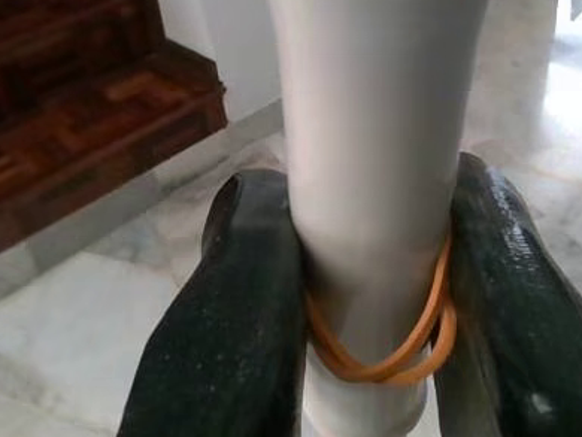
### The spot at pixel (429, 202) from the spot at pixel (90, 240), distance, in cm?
117.0 cm

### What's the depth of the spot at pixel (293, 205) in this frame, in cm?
7.7 cm

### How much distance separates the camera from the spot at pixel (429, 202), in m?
0.071 m

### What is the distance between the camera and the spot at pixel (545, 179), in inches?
44.2 in

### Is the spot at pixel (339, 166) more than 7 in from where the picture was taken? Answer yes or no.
no

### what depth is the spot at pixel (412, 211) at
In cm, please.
7.1 cm

